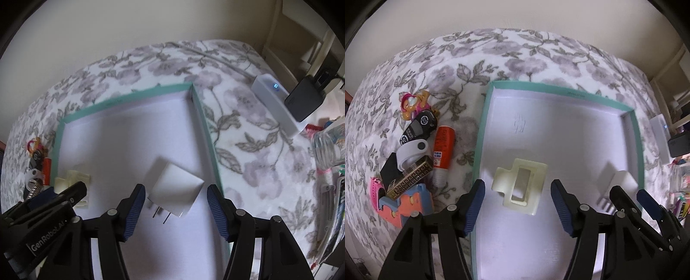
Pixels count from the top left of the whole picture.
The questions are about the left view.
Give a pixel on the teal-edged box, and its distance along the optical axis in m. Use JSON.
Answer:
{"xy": [127, 99], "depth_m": 0.173}

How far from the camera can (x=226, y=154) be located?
15.7cm

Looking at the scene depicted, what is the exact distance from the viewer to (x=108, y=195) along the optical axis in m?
0.149

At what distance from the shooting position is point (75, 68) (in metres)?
0.275

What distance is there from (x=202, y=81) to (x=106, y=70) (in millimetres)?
228

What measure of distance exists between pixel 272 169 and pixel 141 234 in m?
0.187

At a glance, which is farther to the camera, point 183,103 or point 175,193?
point 183,103

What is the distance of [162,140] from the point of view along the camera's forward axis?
0.167 m

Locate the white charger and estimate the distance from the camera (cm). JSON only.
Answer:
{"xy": [175, 190], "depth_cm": 11.9}

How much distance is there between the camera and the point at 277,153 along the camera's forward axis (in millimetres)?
150

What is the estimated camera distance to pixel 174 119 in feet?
0.579

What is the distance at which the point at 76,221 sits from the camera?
0.190 feet

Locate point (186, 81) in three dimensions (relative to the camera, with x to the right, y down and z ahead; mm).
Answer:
(20, -119, 202)

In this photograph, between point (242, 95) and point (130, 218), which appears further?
point (242, 95)

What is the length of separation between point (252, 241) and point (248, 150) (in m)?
0.133

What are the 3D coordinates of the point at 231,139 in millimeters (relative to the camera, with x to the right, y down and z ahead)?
(74, -15, 163)

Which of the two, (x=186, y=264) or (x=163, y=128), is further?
(x=163, y=128)

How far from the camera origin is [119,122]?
18.2 cm

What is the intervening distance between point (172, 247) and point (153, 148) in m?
0.124
